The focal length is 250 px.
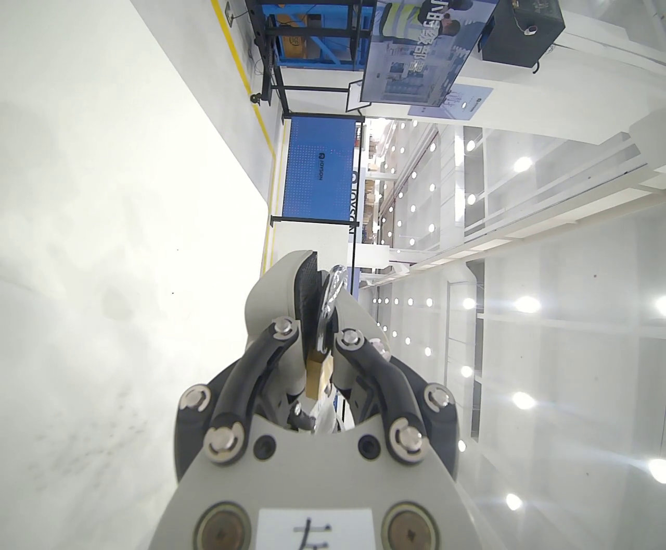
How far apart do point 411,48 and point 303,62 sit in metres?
1.246

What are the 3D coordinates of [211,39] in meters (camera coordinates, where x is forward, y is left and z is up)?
(1.475, 0.713, 1.489)

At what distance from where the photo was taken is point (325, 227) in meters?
3.390

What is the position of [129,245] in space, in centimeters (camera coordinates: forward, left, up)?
(24.5, 19.7, 2.9)

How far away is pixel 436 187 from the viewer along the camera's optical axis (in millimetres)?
7540

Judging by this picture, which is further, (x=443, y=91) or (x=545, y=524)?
(x=545, y=524)

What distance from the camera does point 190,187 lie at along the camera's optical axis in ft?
1.110

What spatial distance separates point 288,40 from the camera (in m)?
2.384

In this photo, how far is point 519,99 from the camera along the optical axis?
9.309 feet

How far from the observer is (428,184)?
777.8 centimetres

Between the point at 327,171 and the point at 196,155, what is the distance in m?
3.320

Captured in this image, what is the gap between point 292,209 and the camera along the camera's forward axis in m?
3.411

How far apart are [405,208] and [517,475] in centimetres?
770.7

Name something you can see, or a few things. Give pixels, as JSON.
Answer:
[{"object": "padlock", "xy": [317, 372]}]

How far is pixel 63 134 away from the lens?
0.539ft

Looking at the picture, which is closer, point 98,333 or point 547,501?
point 98,333

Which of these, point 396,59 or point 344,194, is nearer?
point 396,59

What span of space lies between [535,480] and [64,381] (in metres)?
8.103
